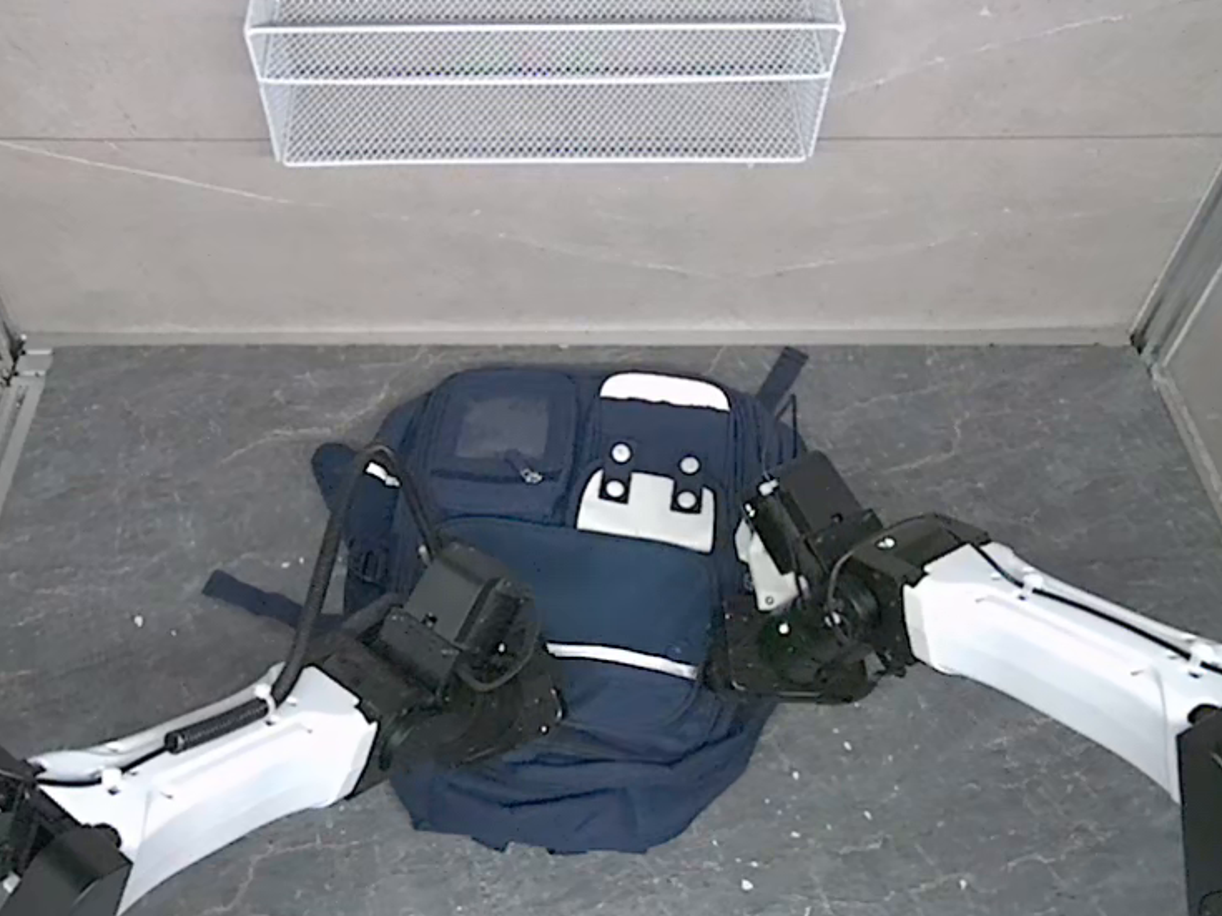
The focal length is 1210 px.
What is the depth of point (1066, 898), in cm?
88.1
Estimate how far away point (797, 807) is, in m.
0.921
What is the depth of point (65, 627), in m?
1.029
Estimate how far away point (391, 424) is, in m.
1.123
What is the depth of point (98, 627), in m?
1.023
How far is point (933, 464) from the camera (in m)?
1.133
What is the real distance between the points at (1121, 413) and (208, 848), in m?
0.989
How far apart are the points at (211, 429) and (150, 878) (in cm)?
68.7
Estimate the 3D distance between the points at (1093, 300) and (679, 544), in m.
0.582
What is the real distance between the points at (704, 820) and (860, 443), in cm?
41.7
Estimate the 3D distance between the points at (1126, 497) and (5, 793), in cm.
99.7
